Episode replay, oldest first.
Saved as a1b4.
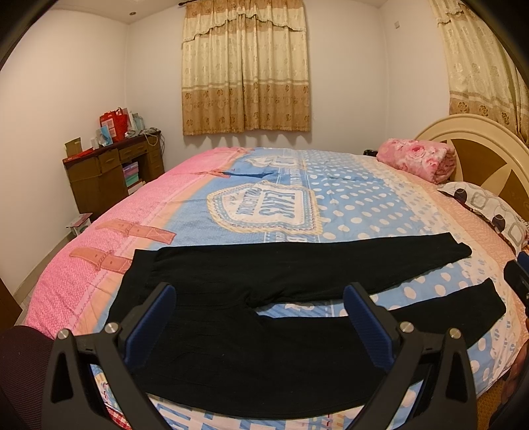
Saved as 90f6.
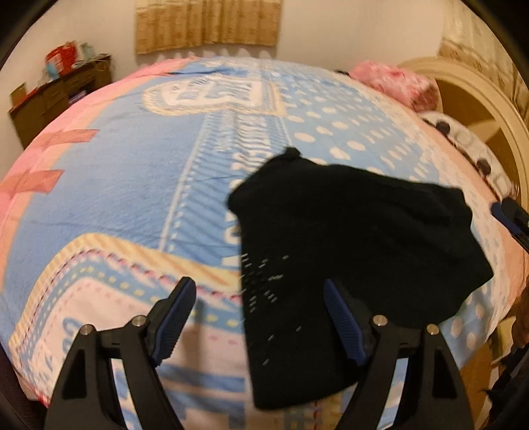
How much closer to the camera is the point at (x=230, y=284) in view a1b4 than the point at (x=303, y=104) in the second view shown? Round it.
5 centimeters
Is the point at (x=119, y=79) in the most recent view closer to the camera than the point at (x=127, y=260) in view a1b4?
no
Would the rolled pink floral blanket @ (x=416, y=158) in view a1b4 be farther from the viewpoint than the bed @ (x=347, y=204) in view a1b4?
yes
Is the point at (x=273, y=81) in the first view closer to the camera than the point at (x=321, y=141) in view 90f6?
no
